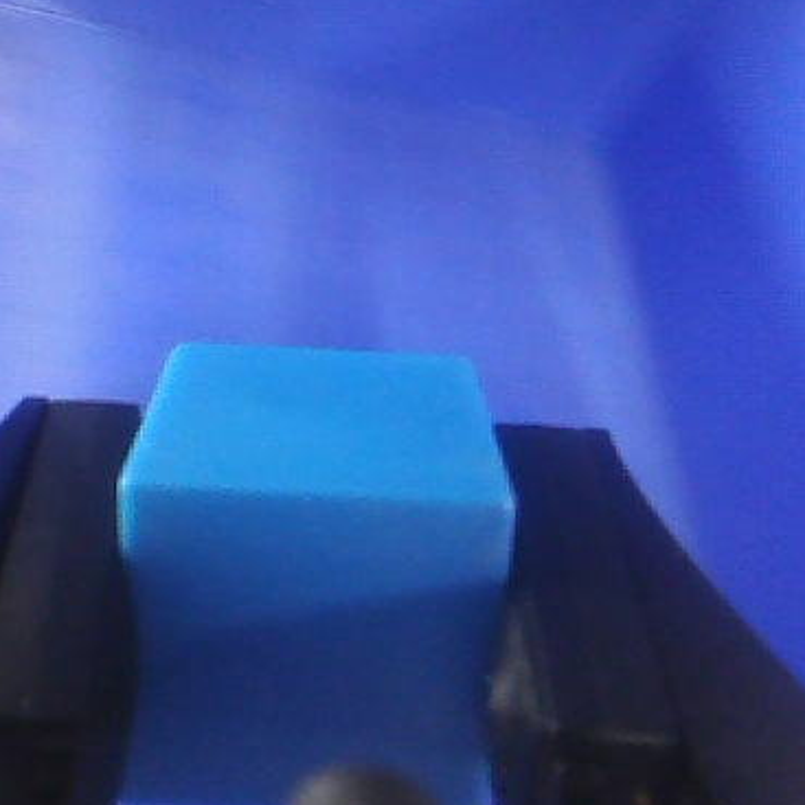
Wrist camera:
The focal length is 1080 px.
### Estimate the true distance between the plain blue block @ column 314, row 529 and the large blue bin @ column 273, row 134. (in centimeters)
35.8 centimeters

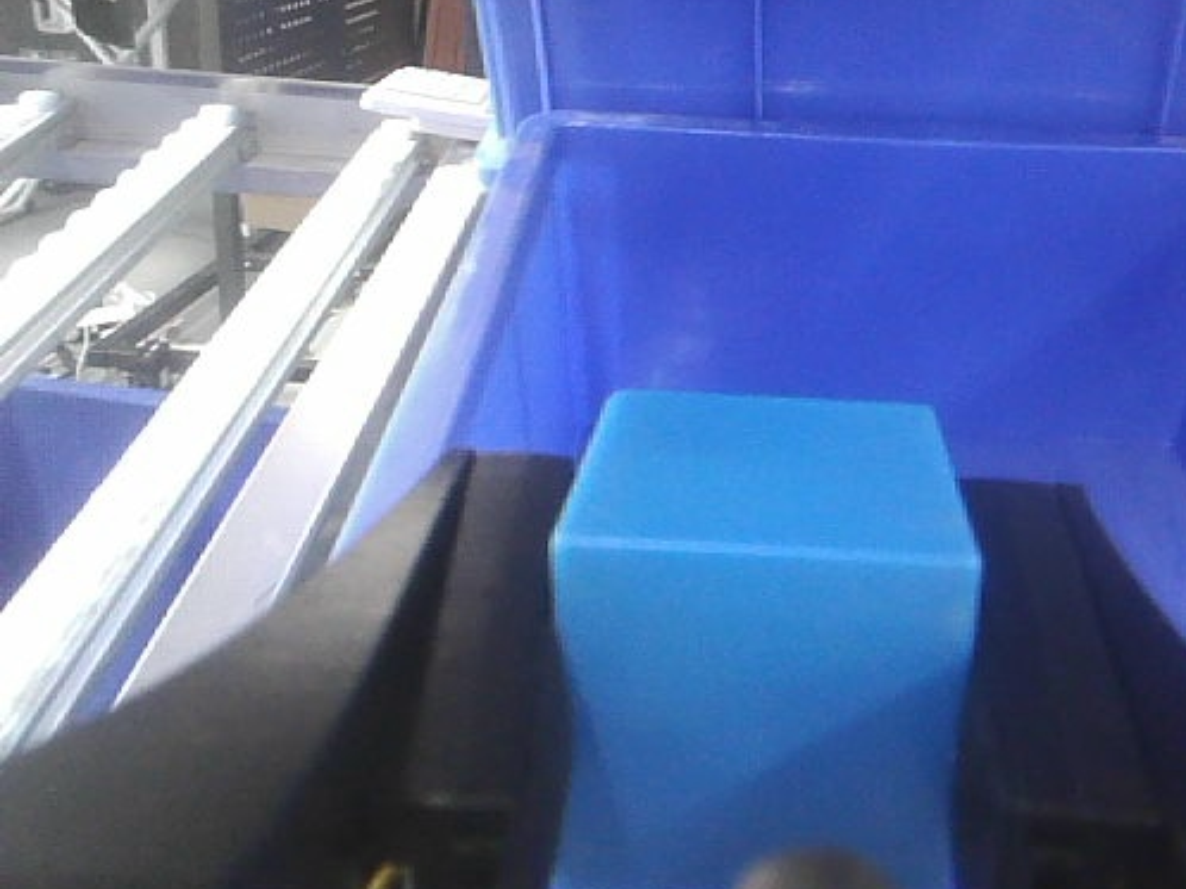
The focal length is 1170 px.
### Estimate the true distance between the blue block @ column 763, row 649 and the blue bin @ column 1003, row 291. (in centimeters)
47.9 centimeters

